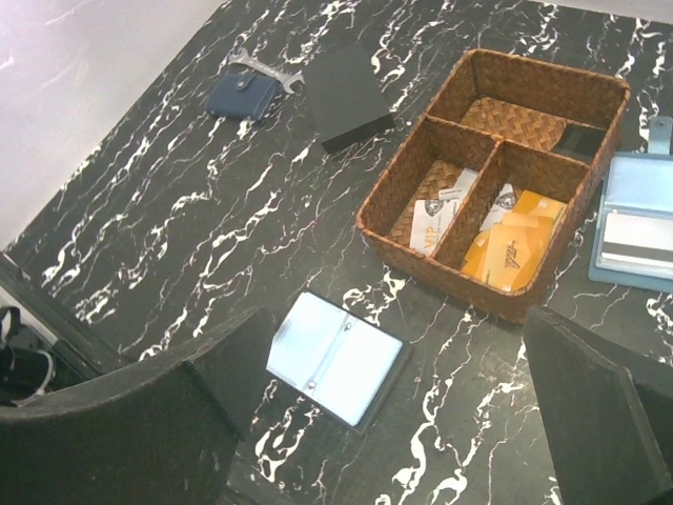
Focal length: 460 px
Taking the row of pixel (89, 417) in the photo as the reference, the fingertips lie above it.
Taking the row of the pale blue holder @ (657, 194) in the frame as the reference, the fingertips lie below it.
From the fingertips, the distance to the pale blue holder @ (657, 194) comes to 42.9 cm.
